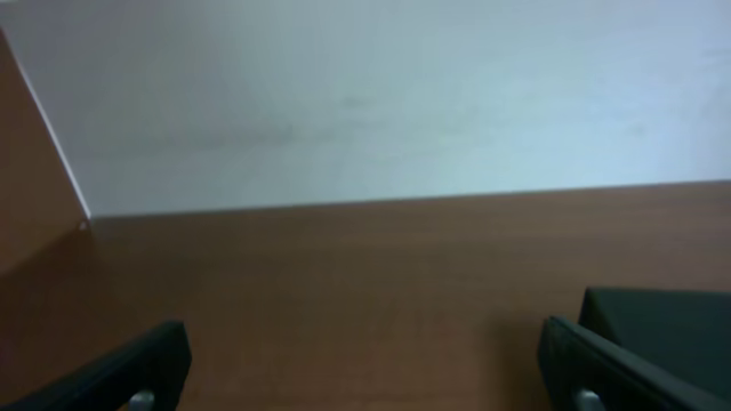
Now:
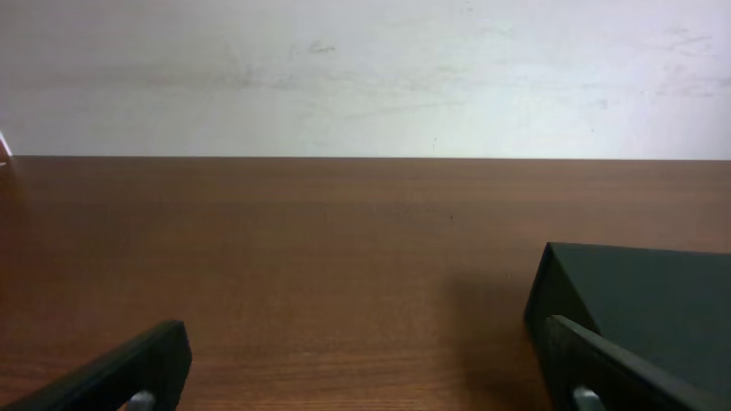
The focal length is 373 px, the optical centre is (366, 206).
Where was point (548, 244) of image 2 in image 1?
[588, 289]
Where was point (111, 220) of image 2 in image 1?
[173, 275]
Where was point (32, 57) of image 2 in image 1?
[107, 132]
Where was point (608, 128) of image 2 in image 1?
[649, 154]
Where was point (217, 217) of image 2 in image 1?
[266, 267]
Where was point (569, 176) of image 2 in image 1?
[611, 206]
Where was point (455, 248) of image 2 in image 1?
[495, 289]
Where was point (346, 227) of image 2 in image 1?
[387, 272]
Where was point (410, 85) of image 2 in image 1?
[441, 128]
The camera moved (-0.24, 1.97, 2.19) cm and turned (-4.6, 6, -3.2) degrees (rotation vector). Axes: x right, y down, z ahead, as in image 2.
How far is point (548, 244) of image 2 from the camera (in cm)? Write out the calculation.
In image 1: (588, 289)
Lens distortion: small
Corrected for the turn = (588, 289) rotated by (4.6, -6, 3.2) degrees = (531, 265)
Shift in y = 265 − 244 = 21 px
Pixels from centre = 265 − 206 = 59 px
Depth = (focal length × move down − pixels from centre × move ahead) / shift = (373 × 1.97 − 59 × 2.19) / 21 = (734.81 − 129.21) / 21 = 605.6 / 21 = 28.8 cm
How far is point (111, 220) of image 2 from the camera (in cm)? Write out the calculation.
In image 1: (173, 275)
Lens distortion: small
Corrected for the turn = (173, 275) rotated by (4.6, -6, 3.2) degrees = (120, 235)
Shift in y = 235 − 220 = 15 px
Pixels from centre = 235 − 206 = 29 px
Depth = (focal length × move down − pixels from centre × move ahead) / shift = (373 × 1.97 − 29 × 2.19) / 15 = (734.81 − 63.51) / 15 = 671.3 / 15 = 44.8 cm
